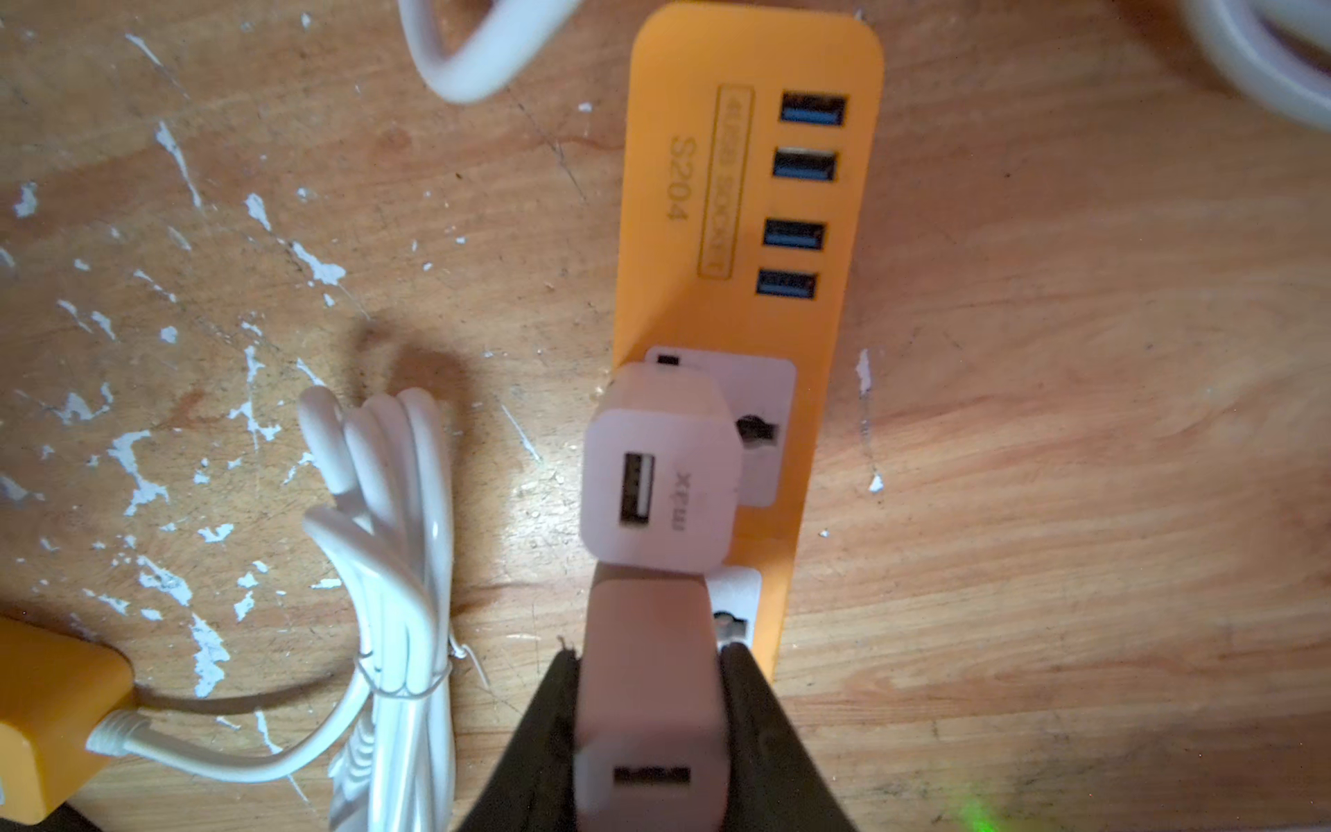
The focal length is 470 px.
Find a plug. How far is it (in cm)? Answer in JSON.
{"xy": [663, 452], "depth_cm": 8.0}
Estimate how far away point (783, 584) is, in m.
0.111
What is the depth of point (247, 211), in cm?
13.4
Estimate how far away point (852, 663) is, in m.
0.160
